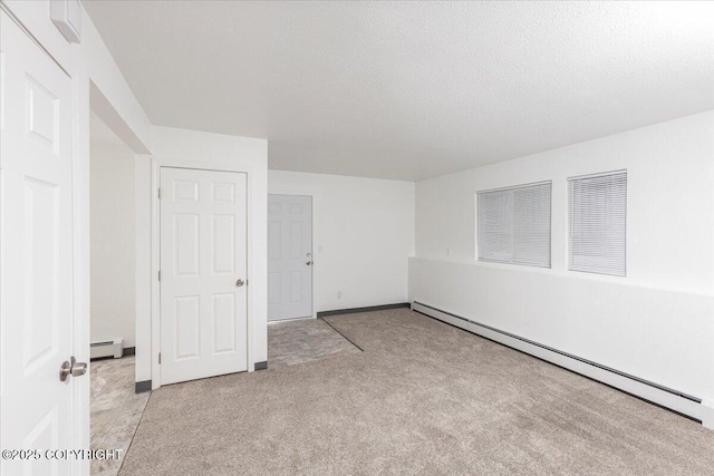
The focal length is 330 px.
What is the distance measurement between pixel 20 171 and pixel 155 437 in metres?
2.14

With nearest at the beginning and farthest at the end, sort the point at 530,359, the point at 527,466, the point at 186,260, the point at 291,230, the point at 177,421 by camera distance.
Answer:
the point at 527,466 < the point at 177,421 < the point at 186,260 < the point at 530,359 < the point at 291,230

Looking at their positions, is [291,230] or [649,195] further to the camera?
[291,230]

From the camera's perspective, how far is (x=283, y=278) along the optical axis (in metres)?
5.27

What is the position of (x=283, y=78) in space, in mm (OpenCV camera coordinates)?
(-467, -1020, 2084)

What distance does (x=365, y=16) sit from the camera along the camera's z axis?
147cm

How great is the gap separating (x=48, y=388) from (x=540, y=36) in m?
2.54

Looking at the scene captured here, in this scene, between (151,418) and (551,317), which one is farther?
(551,317)

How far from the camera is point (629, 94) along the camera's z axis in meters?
2.27

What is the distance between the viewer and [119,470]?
1994 millimetres

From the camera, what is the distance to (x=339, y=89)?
224 centimetres

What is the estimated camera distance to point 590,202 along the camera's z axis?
11.3 ft

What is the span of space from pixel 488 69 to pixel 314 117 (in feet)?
4.69

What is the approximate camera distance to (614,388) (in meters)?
3.03

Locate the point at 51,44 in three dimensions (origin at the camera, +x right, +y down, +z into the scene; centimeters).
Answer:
(-108, -69, 116)

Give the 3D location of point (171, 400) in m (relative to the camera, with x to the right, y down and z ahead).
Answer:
(-1.60, 1.40, 2.80)

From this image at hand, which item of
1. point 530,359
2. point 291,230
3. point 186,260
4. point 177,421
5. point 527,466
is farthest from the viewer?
point 291,230

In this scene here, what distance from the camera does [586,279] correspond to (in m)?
3.38

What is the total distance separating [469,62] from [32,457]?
2527 millimetres

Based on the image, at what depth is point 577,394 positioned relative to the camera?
292 cm

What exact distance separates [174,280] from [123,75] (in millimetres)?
1797

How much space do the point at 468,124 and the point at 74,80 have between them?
271 centimetres

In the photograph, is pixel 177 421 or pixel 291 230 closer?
pixel 177 421
